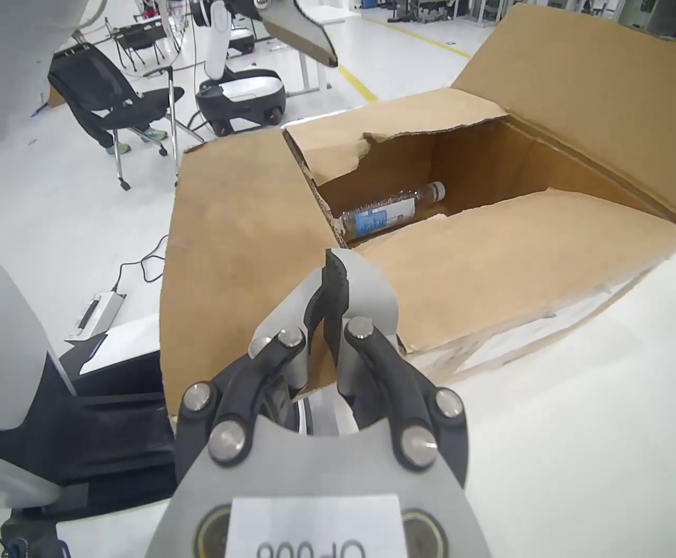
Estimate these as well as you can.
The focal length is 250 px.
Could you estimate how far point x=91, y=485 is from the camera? 43.1 centimetres.
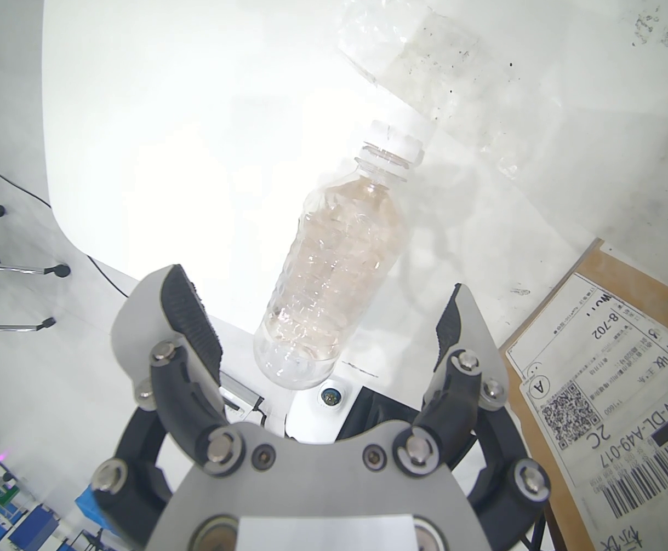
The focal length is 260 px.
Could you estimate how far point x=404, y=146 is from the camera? 12.9 centimetres.
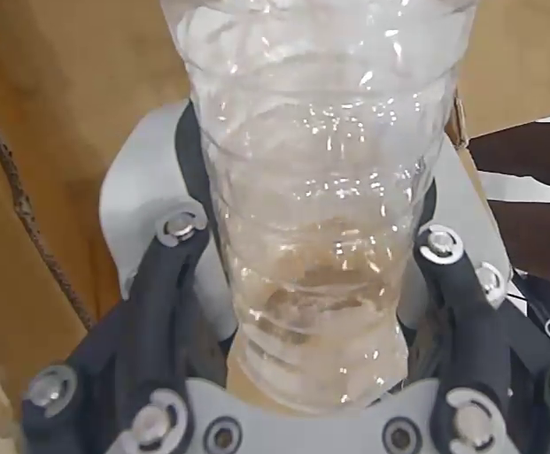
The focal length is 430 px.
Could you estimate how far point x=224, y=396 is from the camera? 7.1 centimetres.
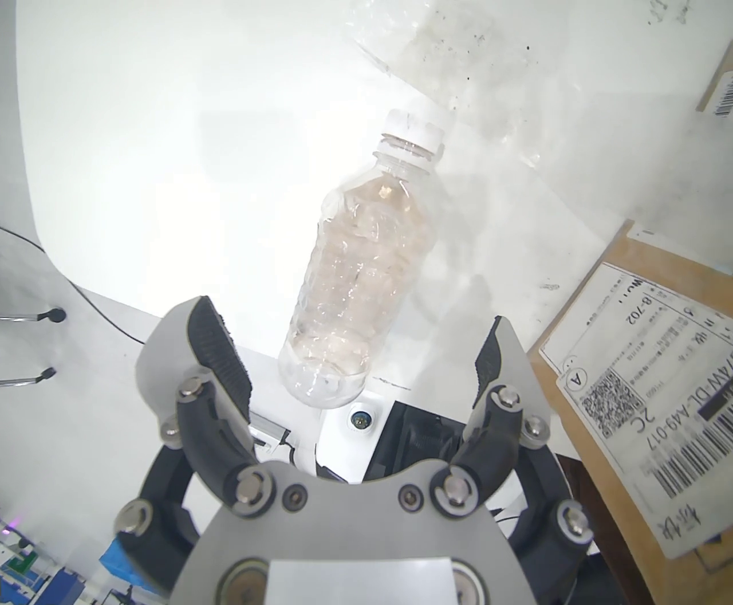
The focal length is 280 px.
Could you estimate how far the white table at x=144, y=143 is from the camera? 18.3 centimetres.
